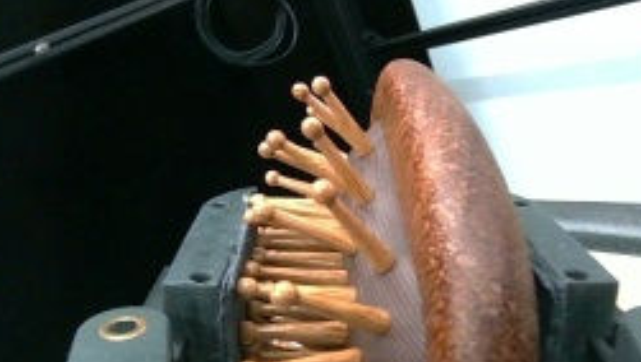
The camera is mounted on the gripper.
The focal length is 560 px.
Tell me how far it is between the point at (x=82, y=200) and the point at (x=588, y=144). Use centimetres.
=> 125.6 centimetres
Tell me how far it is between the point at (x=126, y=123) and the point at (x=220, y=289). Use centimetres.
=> 127.7 centimetres
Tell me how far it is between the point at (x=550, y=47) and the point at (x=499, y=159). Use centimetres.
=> 39.2 centimetres
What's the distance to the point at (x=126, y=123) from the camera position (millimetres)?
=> 1269 millimetres
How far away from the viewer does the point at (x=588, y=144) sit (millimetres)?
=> 1458 millimetres
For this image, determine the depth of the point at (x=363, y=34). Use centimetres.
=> 145.6 centimetres
